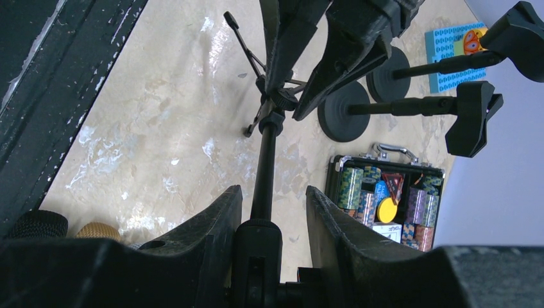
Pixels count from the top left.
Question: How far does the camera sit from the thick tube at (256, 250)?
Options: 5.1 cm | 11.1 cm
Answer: 11.1 cm

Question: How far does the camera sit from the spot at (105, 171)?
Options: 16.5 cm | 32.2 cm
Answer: 32.2 cm

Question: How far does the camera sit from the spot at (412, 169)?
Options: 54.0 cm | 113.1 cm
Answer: 54.0 cm

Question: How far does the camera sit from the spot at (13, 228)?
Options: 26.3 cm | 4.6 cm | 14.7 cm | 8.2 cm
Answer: 26.3 cm

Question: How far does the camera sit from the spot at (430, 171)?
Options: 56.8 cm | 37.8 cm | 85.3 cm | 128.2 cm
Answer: 56.8 cm

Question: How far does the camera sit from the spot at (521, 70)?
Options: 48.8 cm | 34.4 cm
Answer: 34.4 cm

